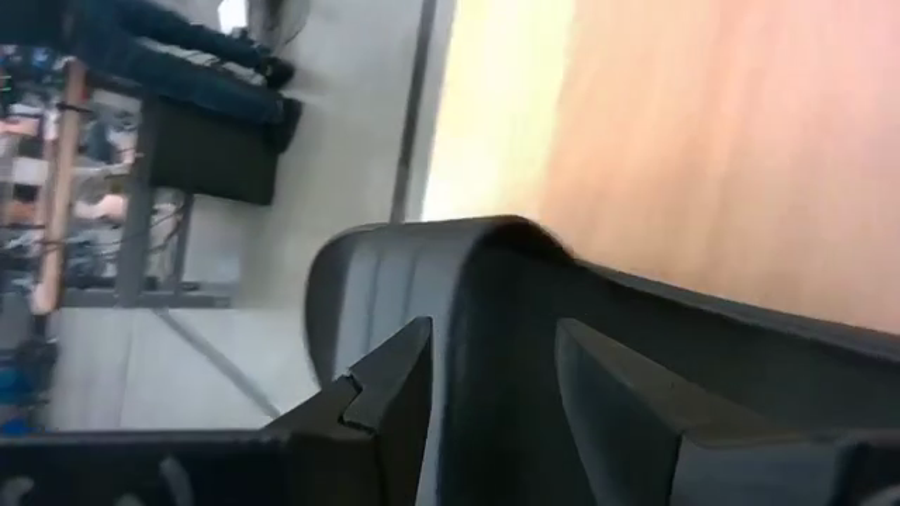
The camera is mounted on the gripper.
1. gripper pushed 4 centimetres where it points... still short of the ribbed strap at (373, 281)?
Yes.
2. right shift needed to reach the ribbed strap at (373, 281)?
No.
